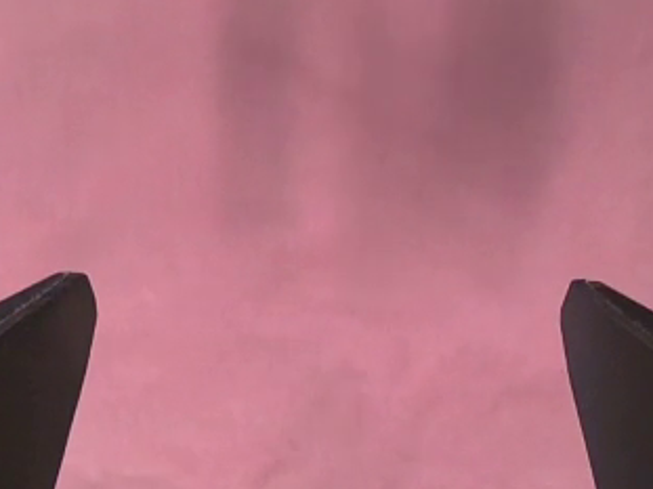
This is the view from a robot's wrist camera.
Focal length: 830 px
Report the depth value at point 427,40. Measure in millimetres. about 240 mm
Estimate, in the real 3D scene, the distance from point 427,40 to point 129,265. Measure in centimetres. about 12.6 cm
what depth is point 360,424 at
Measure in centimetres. about 28.5 cm
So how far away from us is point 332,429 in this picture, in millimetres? about 287 mm
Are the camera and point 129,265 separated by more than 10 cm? yes
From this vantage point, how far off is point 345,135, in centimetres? about 25.4 cm
